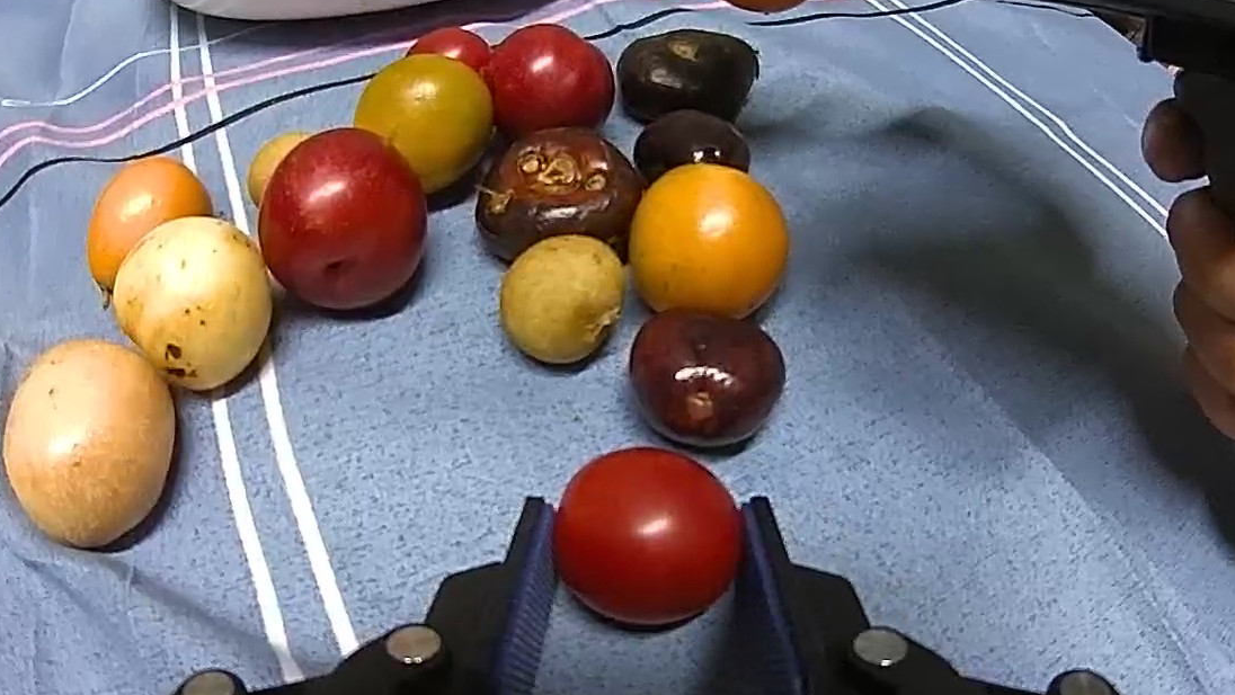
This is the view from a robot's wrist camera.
Which direction, left or right in the image, do you nudge the tan oval fruit at (89, 444) to move it nearer the wrinkled brown fruit at (557, 188)?

Right

If the tan oval fruit at (89, 444) is pushed straight away from the red tomato at (647, 534), which way does the tan oval fruit at (89, 444) slide in the image, left or right?

Left

Suppose the orange-yellow fruit at (709, 241) gets carried past the large red plum-like fruit at (343, 219) to its far side. Would it go left or right across the image?

Left

Suppose the wrist-camera picture is spun 180 degrees. Of the red tomato at (647, 534) or the yellowish-brown round fruit at (562, 297), which ends up closer to the image's bottom?

The yellowish-brown round fruit

One statement says the pale spotted fruit at (190, 303) is right of the image centre; another says it is left. Which should be rejected, the second or the first?

The first

Pushing the large red plum-like fruit at (343, 219) in a straight line until it touches the red tomato at (647, 534): which way does the large red plum-like fruit at (343, 219) travel in the camera's view, left or right?

Right

